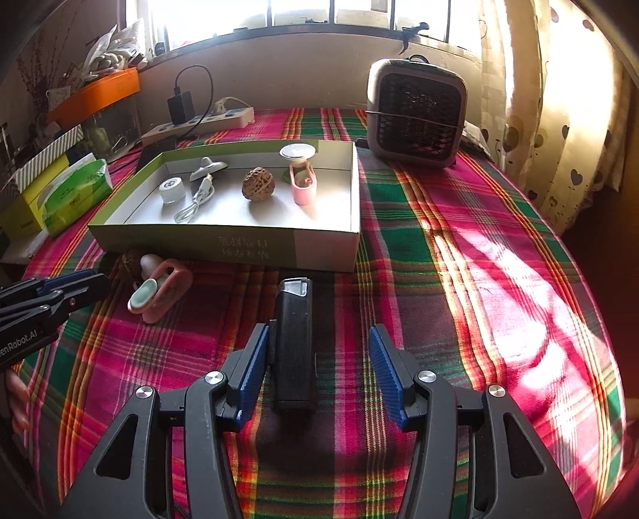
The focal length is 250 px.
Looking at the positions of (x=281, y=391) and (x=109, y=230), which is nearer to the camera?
(x=281, y=391)

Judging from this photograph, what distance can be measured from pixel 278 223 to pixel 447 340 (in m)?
0.151

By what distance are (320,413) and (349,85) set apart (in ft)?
1.996

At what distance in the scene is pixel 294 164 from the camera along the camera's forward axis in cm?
21.9

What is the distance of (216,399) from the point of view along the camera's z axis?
0.069 meters

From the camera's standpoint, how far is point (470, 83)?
1.288 feet

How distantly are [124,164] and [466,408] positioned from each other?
0.565 meters

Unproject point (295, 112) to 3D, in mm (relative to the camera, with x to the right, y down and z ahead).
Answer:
(-48, -331, 449)

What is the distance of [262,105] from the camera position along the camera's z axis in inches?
19.25

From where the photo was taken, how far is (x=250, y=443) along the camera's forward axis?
0.093 metres

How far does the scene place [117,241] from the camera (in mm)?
161

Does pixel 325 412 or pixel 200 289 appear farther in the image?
pixel 200 289

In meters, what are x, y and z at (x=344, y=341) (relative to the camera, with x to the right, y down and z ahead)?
(0.015, 0.041, 0.132)

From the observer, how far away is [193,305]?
5.74 inches

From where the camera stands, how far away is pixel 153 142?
15.31 inches

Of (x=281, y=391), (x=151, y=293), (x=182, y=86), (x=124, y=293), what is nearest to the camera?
(x=281, y=391)

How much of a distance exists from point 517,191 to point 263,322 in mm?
379
